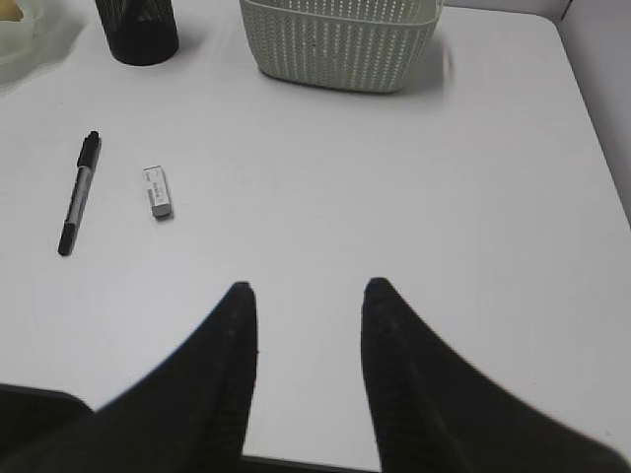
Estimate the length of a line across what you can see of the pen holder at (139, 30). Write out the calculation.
Real size ≈ 7.4 cm
Edge pixels: (105, 33), (176, 33)
Size in pixels = 176 - 105 = 71 px
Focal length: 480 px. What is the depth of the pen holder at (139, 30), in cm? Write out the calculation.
Depth = focal length · real size / size in pixels = 480 · 7.4 / 71 = 50.0 cm
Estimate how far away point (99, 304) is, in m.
0.354
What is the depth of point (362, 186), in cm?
43.3
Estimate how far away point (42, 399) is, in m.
0.314
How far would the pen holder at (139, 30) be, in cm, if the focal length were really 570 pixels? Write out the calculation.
Depth = focal length · real size / size in pixels = 570 · 7.4 / 71 = 59.4 cm
